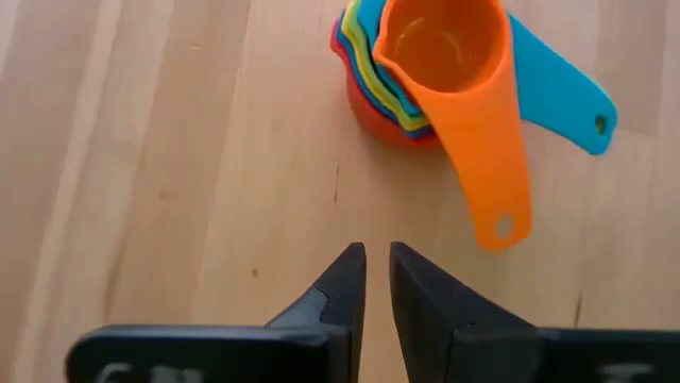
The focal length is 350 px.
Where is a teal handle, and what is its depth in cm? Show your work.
Pixel: (562, 92)
Opposite edges: (525, 120), (571, 64)
Size in pixels = √((571 − 525)² + (120 − 64)²) = 72 px
Physical size ≈ 3.5 cm
Depth = focal length × physical size ÷ size in pixels = 350 × 3.5 ÷ 72 = 17.0 cm
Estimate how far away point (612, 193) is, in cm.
22.3
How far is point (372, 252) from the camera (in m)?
0.211
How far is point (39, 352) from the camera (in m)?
0.194
